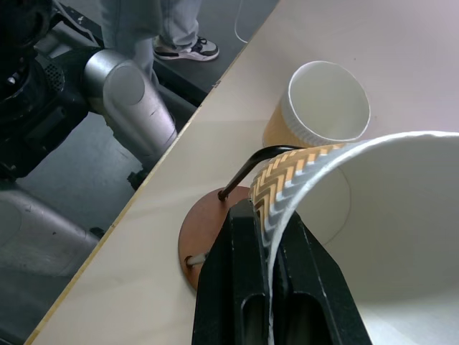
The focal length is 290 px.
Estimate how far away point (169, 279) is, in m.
0.240
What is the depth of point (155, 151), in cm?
49.2
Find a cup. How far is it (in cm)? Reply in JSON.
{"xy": [323, 109], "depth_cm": 26.9}
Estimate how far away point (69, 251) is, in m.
0.422
